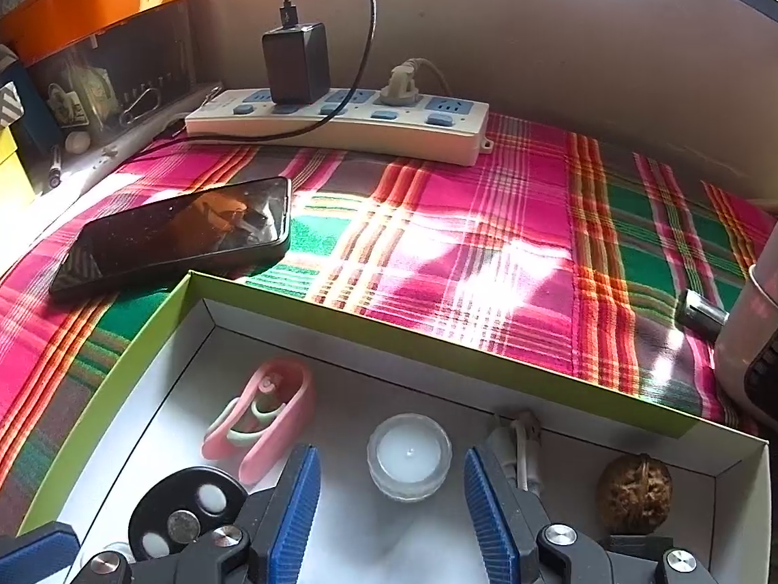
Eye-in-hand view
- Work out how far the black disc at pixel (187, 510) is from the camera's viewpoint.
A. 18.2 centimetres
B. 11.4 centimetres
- B.
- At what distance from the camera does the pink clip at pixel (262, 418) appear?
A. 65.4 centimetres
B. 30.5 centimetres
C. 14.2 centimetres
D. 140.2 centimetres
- C.
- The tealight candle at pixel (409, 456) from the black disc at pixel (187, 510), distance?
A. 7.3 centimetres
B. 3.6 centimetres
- A.
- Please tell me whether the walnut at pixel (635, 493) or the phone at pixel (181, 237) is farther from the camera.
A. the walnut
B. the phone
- B.
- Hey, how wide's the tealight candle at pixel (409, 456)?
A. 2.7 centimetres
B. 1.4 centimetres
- A.
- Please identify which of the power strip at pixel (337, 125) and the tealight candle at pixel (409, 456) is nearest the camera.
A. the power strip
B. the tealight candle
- B.
